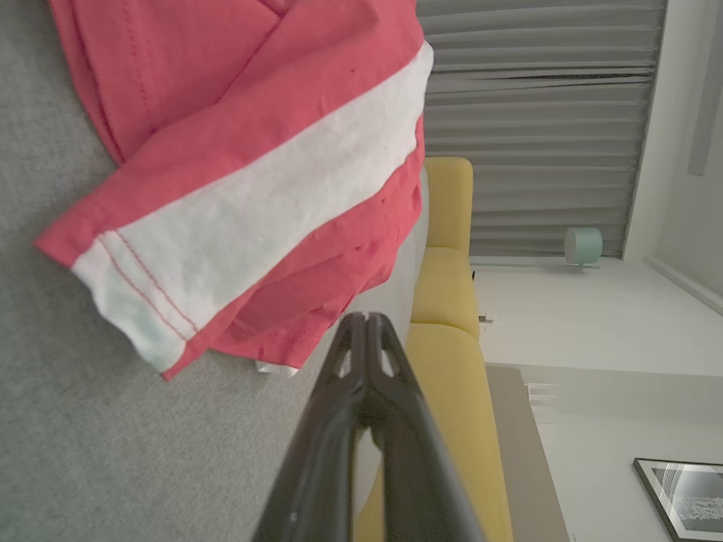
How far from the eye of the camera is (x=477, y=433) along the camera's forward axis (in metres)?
1.12

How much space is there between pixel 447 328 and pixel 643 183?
8.894 feet

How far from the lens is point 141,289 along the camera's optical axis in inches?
4.32

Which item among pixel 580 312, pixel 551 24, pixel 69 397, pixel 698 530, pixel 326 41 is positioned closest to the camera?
pixel 69 397

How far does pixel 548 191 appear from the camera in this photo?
3.51m

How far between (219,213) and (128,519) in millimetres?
118

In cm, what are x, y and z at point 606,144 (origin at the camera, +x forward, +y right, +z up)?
(332.3, 203.1, 104.9)

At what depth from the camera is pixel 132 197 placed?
0.362ft

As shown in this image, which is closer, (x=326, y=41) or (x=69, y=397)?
(x=69, y=397)

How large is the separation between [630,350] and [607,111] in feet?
7.08

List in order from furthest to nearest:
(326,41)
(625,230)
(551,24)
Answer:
(625,230), (551,24), (326,41)

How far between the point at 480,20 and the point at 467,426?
3256 mm

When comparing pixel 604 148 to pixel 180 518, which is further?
pixel 604 148

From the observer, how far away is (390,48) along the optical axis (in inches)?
6.48

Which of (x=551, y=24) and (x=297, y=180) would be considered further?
(x=551, y=24)

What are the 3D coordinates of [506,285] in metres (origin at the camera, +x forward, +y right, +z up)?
(3.048, 1.109, -0.113)

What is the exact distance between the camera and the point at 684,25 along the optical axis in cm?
291.2

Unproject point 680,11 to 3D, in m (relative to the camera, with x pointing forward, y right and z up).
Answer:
(2.891, 2.338, 1.911)

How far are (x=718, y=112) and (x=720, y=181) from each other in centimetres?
50.0

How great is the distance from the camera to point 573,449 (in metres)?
1.79

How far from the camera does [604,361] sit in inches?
78.11

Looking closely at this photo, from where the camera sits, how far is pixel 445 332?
1.70 metres

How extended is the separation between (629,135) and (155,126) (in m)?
4.02
